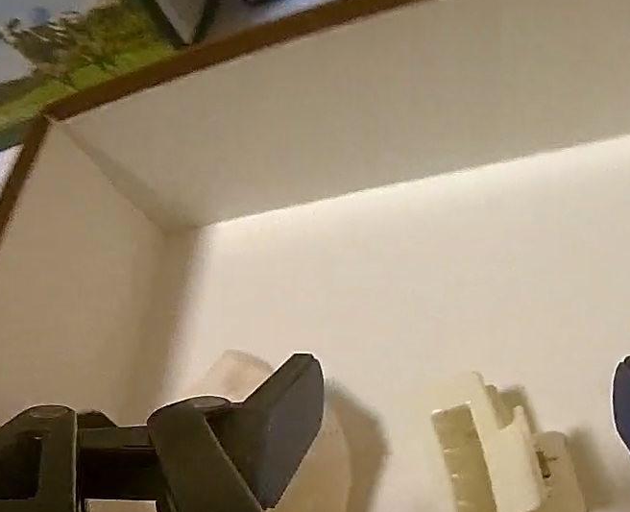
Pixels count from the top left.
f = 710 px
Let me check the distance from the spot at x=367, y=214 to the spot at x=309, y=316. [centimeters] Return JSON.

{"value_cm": 6.0}

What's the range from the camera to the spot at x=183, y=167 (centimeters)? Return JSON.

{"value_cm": 37.9}

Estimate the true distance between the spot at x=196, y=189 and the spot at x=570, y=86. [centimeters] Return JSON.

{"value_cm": 20.6}

